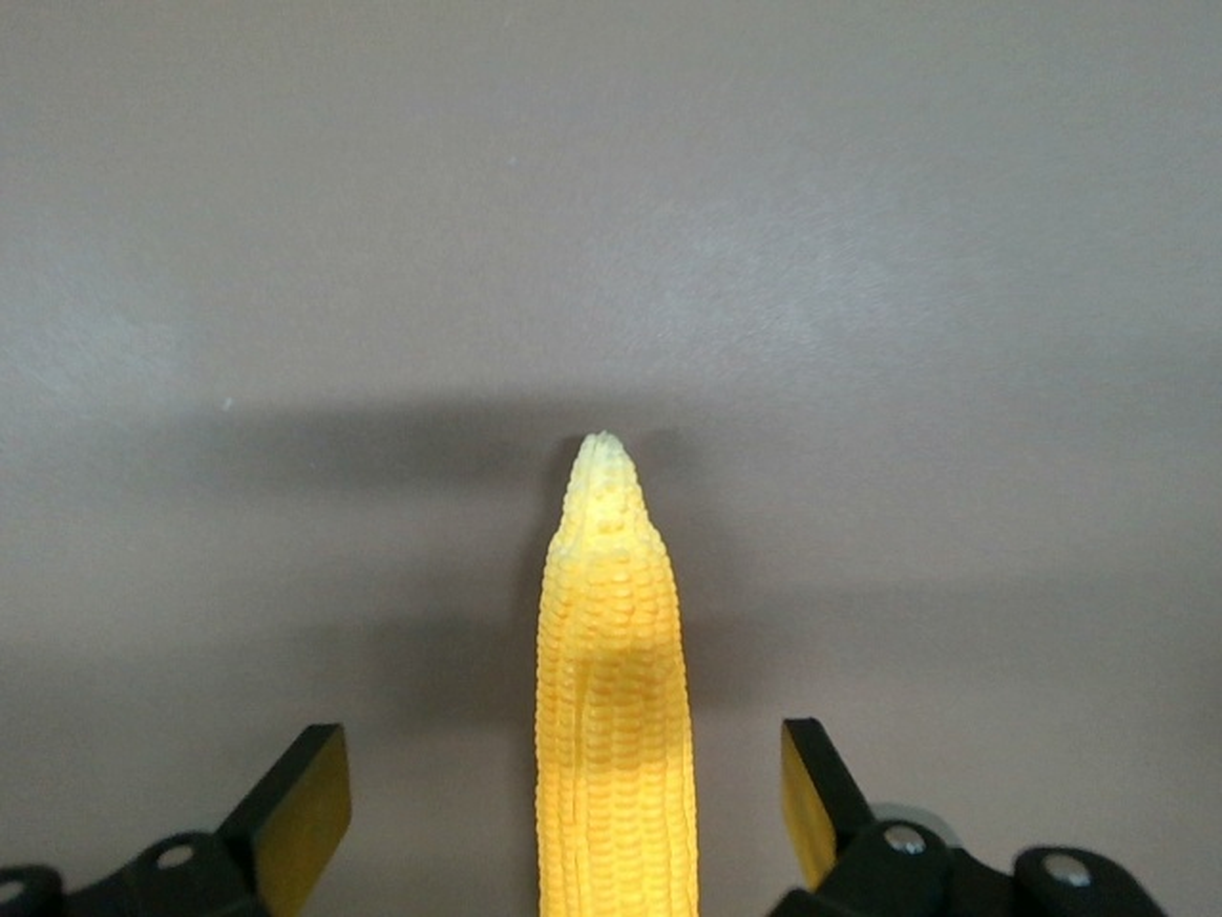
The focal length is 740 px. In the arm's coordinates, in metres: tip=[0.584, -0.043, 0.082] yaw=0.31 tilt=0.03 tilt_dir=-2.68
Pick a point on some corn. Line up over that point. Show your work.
Corn: pixel (613, 717)
Spot straight below the gripper: (579, 662)
Error right in the image ≈ 0.009 m
Error up in the image ≈ -0.015 m
Image right, in the arm's axes = (cos(yaw), sin(yaw)) = (cos(0.31), sin(0.31)) = (0.952, 0.305)
Image up, in the arm's axes = (-sin(yaw), cos(yaw)) = (-0.305, 0.952)
Move = error right · image right + error up · image up = 0.009 · (0.952, 0.305) + (-0.015) · (-0.305, 0.952) = (0.013, -0.012) m
New position = tip + move = (0.584, -0.043) + (0.013, -0.012) = (0.597, -0.055) m
Length of the move = √(0.013² + (-0.012)²) = 0.018 m
Lined up before the move (within 0.02 m)? 0.018 < 0.02, so yes
